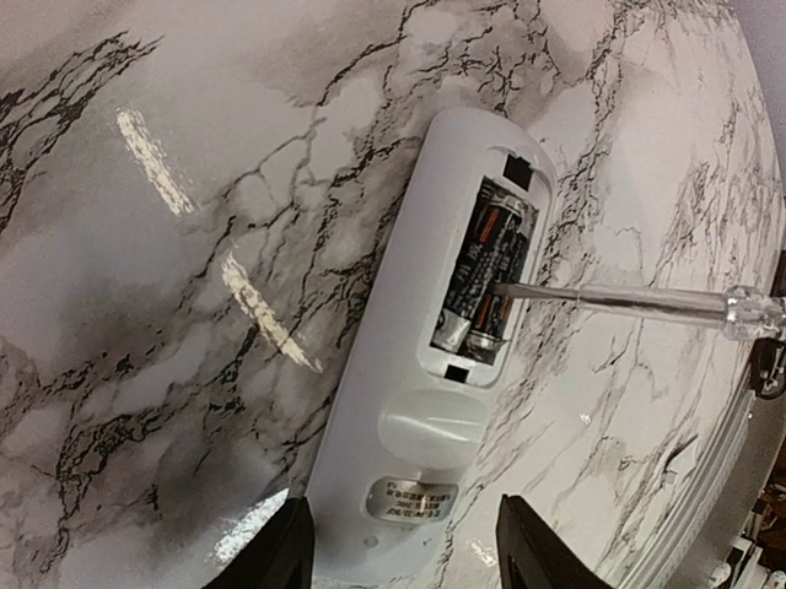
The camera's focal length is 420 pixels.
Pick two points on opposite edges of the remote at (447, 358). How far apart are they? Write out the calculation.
Physical size ≈ 4.0 cm
Opposite edges: (358, 328), (500, 377)
Size in the image = √((500 − 358)² + (377 − 328)²) = 150 px
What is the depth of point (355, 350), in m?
0.10
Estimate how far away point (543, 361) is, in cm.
14.6
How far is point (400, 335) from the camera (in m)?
0.10
